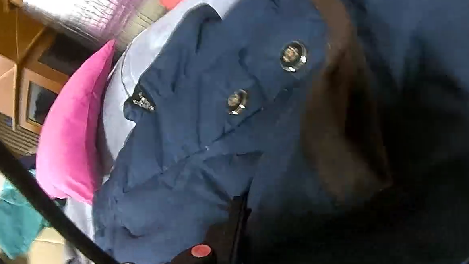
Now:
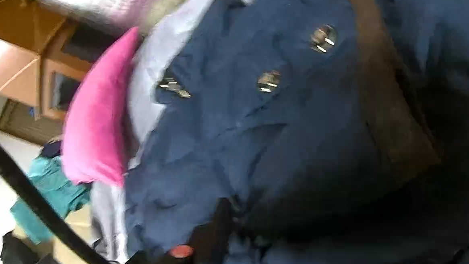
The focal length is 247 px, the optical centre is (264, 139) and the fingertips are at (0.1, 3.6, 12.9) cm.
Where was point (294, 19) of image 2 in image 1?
[264, 35]
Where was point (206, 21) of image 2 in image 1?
[180, 35]
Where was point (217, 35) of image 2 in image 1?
[191, 50]
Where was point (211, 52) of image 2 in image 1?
[183, 68]
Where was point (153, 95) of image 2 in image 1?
[125, 111]
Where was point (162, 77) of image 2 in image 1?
[133, 92]
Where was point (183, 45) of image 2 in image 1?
[155, 59]
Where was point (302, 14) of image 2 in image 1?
[274, 30]
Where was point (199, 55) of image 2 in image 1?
[171, 71]
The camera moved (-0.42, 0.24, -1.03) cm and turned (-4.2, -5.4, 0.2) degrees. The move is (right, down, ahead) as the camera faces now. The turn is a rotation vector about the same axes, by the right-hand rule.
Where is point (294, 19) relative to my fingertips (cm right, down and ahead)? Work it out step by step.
Same point in image 1: (264, 35)
Lens distortion: too large to triangulate
Depth by eye ≈ 15.8 cm
Right of the camera ≈ 2.1 cm
Down from the camera ≈ -8.4 cm
From the fingertips = (right, down, depth) − fingertips = (2.1, -8.4, 15.8) − (0.1, 3.6, 12.9) = (2.0, -12.0, 2.9) cm
Would closing now pinch that exact spot? no
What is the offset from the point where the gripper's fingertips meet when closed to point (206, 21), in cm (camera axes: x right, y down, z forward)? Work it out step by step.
Same point in image 1: (180, 35)
Lens distortion: too large to triangulate
Depth by eye ≈ 24.3 cm
Right of the camera ≈ -6.4 cm
Down from the camera ≈ -12.9 cm
From the fingertips = (right, down, depth) − fingertips = (-6.4, -12.9, 24.3) − (0.1, 3.6, 12.9) = (-6.5, -16.5, 11.4) cm
Would closing now pinch that exact spot? no
